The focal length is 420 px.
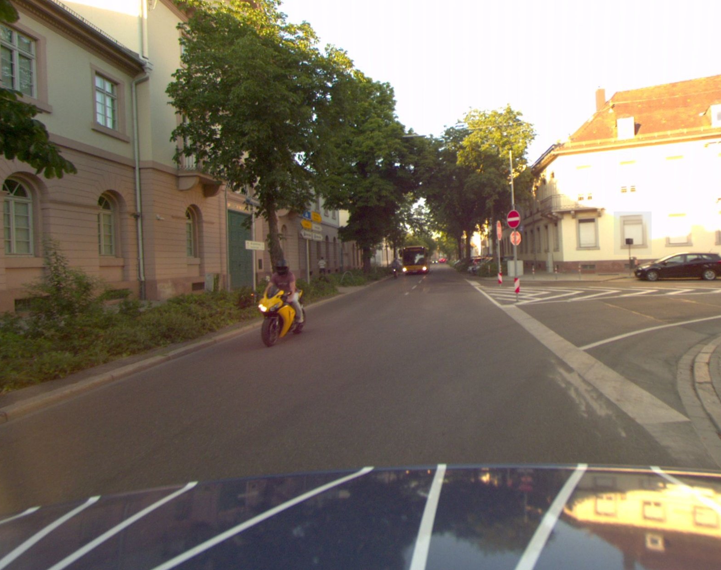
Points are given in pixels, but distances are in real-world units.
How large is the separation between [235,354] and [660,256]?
83.5 feet

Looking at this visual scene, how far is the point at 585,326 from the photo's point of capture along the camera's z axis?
8611 millimetres

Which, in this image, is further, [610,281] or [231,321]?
[610,281]

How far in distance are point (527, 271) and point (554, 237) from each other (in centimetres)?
450

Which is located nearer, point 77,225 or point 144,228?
point 77,225

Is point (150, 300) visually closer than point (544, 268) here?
Yes

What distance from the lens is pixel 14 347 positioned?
8.27 meters

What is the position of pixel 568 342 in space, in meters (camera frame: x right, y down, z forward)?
(3.94, 1.10, 7.30)

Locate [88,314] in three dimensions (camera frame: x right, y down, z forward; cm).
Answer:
(-554, 58, 1018)

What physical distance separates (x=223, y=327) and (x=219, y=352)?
7.41 ft

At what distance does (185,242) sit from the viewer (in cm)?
1996

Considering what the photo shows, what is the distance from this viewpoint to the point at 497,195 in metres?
30.1

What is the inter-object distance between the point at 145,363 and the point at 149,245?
1103 centimetres

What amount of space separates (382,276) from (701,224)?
80.2ft

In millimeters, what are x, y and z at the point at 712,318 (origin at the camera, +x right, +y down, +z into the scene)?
(8388, 843, 8552)

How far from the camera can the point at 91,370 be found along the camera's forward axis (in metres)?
7.76

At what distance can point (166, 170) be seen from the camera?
735 inches

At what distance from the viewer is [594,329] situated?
832 centimetres

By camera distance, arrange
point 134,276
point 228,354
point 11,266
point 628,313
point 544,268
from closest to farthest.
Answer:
point 228,354
point 628,313
point 11,266
point 134,276
point 544,268

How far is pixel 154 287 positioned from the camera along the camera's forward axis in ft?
59.5

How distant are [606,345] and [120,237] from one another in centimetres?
1723

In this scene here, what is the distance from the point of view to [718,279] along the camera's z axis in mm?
19030

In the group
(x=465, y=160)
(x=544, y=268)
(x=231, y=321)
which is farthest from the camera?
(x=544, y=268)
